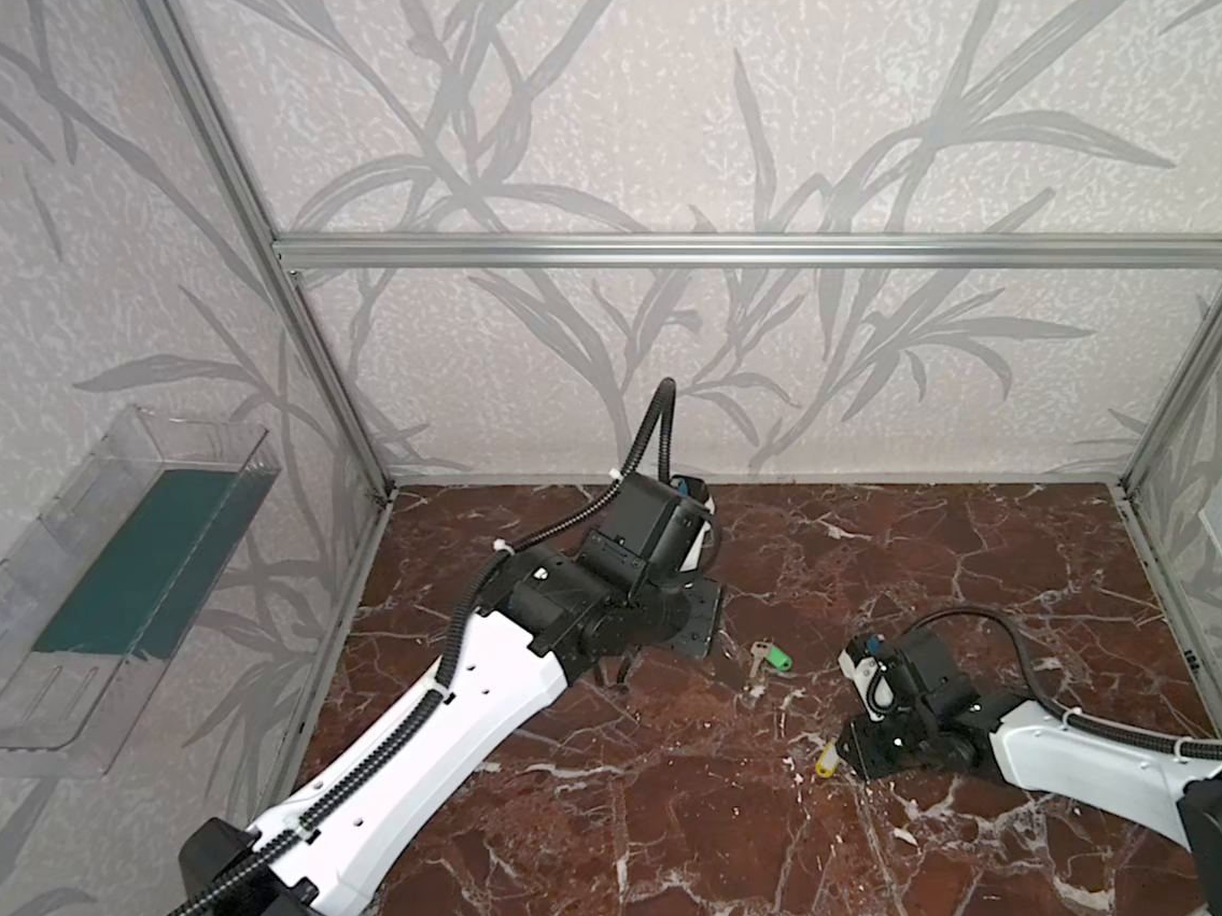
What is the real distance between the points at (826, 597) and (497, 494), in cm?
53.3
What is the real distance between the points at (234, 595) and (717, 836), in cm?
62.6
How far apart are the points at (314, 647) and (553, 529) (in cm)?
71.7
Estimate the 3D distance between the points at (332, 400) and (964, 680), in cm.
91.4
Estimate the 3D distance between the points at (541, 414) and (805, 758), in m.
0.630
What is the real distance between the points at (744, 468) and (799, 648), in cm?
35.0
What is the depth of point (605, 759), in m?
0.947
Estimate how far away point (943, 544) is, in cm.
116.3
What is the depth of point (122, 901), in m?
0.755
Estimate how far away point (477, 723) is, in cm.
46.2
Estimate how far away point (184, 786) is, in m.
0.840
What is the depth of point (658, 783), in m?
0.933
